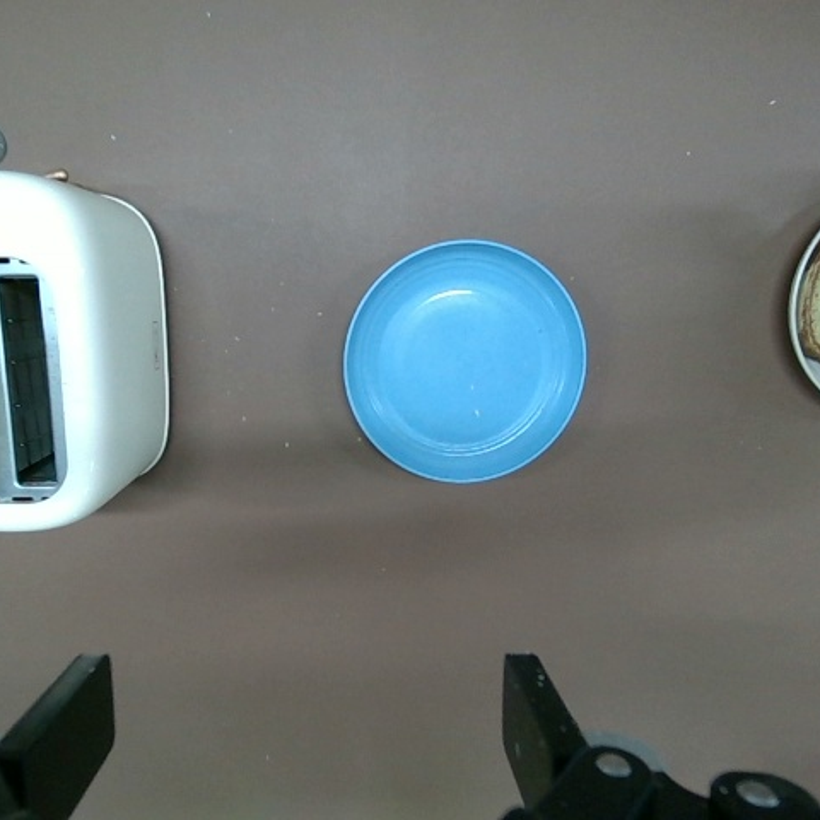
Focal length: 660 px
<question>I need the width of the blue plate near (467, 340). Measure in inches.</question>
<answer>7.8 in.</answer>
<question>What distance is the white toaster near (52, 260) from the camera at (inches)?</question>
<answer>15.2 in.</answer>
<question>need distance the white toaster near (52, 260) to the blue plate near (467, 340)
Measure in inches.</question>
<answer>12.5 in.</answer>
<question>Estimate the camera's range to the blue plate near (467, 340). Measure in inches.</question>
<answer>21.7 in.</answer>
